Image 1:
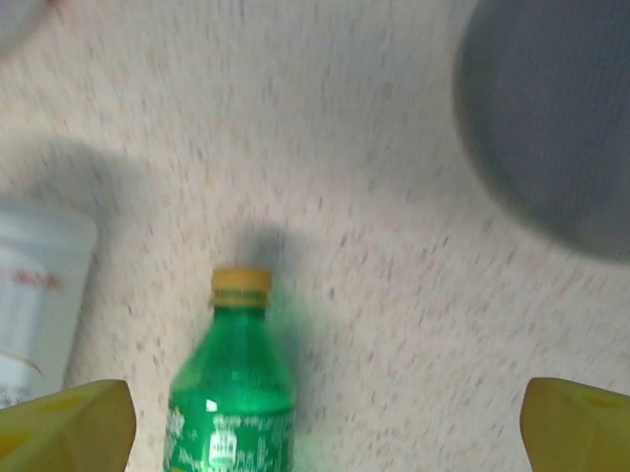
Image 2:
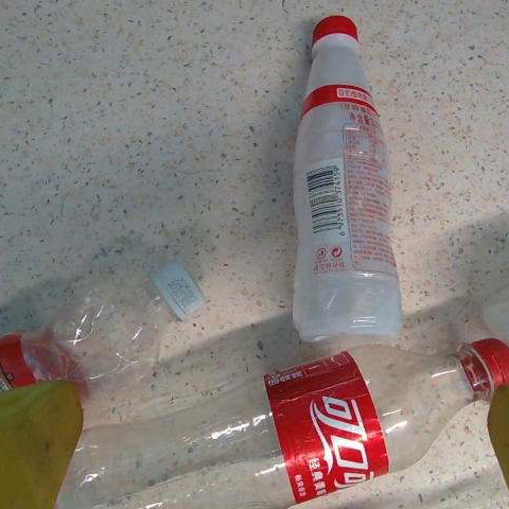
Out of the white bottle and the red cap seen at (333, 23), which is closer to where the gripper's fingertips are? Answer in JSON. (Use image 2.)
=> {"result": "white bottle"}
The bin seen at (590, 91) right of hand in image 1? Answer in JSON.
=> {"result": true}
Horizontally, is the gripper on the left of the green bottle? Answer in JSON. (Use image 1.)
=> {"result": false}
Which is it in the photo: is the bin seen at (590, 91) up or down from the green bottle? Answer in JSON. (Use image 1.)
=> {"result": "up"}
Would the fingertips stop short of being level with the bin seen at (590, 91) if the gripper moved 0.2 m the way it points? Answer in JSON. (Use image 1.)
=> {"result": false}
